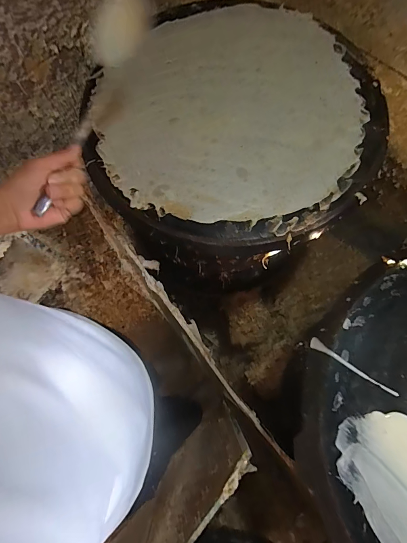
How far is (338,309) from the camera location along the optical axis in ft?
1.817

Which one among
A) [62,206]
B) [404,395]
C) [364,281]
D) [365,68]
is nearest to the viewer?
[62,206]

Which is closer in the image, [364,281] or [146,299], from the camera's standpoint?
[364,281]

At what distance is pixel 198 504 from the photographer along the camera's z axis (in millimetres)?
610

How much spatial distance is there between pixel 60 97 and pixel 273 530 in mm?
1403

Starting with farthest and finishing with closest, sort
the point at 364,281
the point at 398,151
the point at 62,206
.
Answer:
the point at 398,151 → the point at 364,281 → the point at 62,206

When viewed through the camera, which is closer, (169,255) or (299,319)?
(169,255)

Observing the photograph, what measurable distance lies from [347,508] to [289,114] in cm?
67.2

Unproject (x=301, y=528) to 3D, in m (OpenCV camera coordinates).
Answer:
(0.294, 0.768, 0.978)

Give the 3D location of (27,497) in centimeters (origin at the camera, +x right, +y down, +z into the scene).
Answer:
(-10.4, 13.3, 19.2)

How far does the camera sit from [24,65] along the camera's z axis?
2.570 feet

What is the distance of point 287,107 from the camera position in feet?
2.125

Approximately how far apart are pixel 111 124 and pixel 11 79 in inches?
14.28

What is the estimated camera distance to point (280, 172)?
0.607m

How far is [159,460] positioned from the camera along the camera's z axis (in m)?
1.060

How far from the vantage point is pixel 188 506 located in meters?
0.655

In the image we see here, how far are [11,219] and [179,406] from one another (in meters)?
0.995

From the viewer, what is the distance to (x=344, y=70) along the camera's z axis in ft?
2.214

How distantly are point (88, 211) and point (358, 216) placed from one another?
1.005 meters

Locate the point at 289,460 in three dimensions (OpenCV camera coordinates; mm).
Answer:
(177, 391, 674)

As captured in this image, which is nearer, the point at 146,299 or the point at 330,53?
the point at 330,53

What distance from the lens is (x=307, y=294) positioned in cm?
115.3

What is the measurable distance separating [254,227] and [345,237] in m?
0.725
